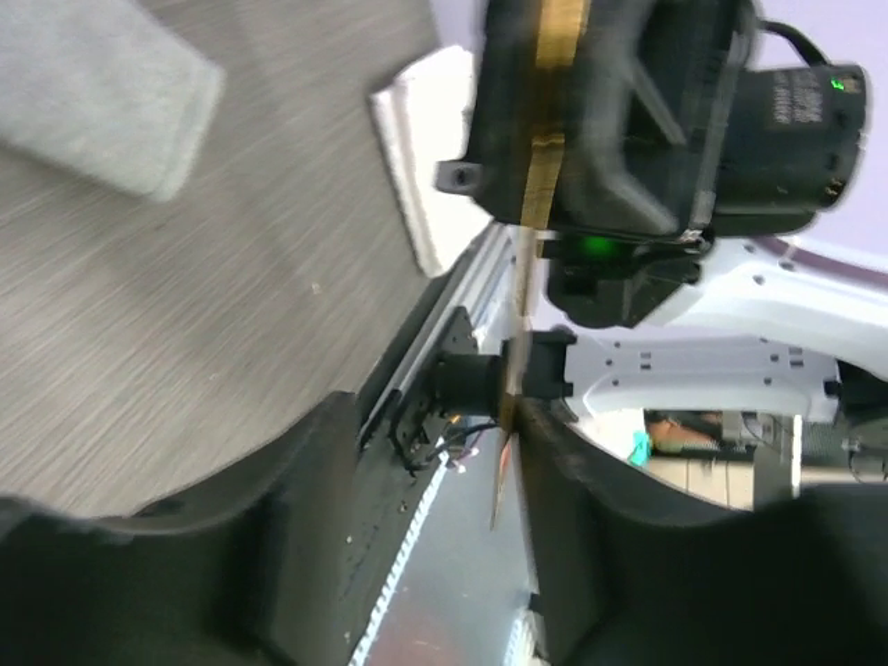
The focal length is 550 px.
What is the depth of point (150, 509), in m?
0.070
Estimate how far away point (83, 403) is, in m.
0.247
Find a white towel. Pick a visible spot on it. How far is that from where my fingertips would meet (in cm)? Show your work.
Where the fingertips would meet: pixel (433, 402), depth: about 14.9 cm
White towel: pixel (421, 114), depth: about 48.6 cm
Forward = object depth - fingertip depth = 48.6 - 14.9 = 33.7 cm
Right of the fingertips: about -1.8 cm
Down from the fingertips: about -21.6 cm
Distance = sqrt(forward^2 + right^2 + down^2) = sqrt(33.7^2 + (-1.8)^2 + (-21.6)^2) = 40.1 cm
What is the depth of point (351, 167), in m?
0.444
